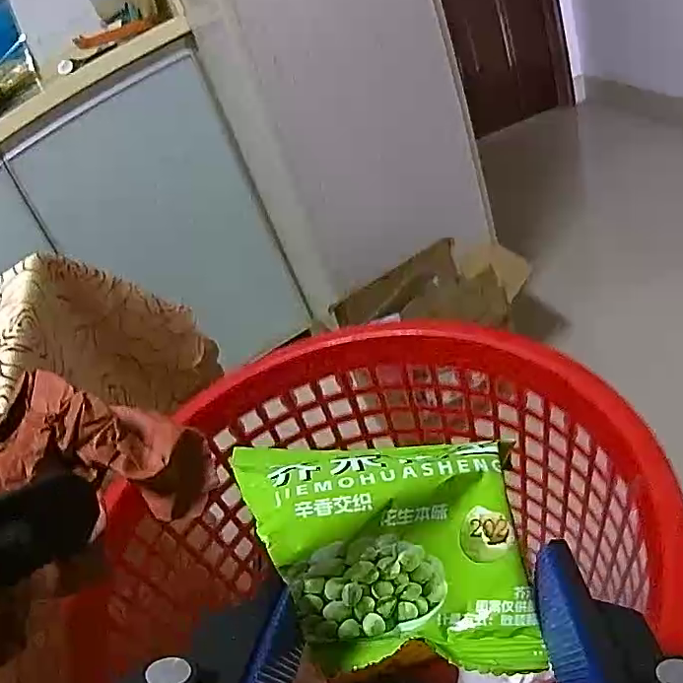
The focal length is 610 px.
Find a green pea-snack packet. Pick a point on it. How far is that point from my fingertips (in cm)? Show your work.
Where the fingertips would meet: pixel (429, 579), depth: about 12.9 cm
Green pea-snack packet: pixel (393, 549), depth: about 11.0 cm
Ahead = object depth - fingertip depth = 11.0 - 12.9 = -1.9 cm
Right of the fingertips: about -0.7 cm
Down from the fingertips: about -1.1 cm
Straight-line distance = sqrt(ahead^2 + right^2 + down^2) = sqrt((-1.9)^2 + (-0.7)^2 + (-1.1)^2) = 2.3 cm
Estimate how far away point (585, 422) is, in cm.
19.6
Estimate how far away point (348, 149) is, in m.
0.858
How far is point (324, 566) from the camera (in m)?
0.108
